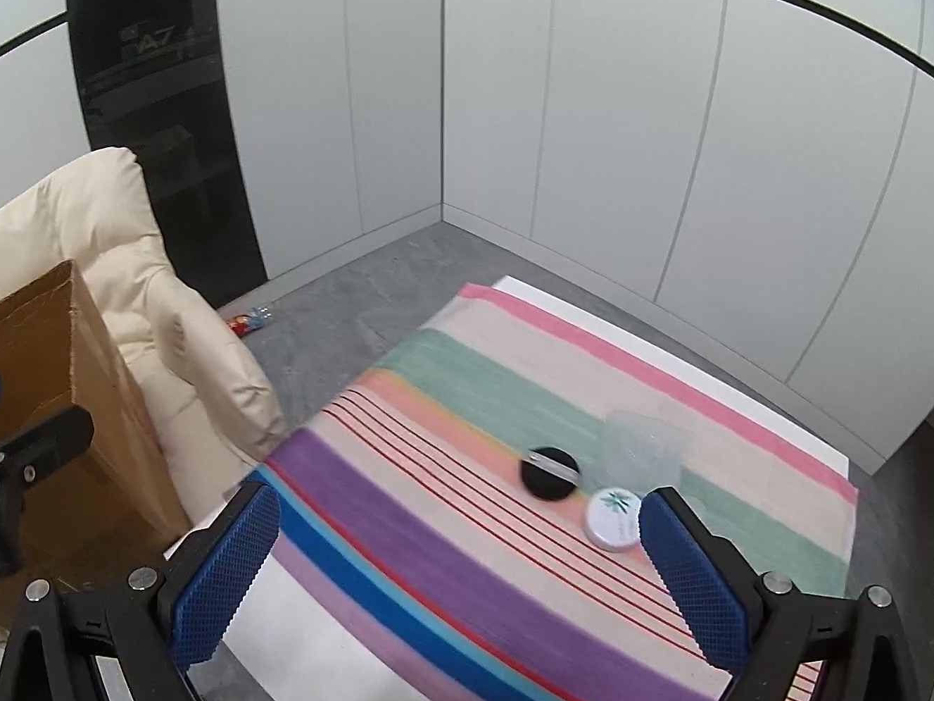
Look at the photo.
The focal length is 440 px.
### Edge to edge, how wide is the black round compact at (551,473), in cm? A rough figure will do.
5 cm

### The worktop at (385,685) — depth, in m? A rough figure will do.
0.25 m

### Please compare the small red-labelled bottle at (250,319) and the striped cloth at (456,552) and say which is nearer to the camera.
the striped cloth

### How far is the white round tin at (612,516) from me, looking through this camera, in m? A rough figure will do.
0.33 m

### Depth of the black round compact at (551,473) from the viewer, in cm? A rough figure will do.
37 cm

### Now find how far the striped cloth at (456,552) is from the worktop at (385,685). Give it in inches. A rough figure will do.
5 in

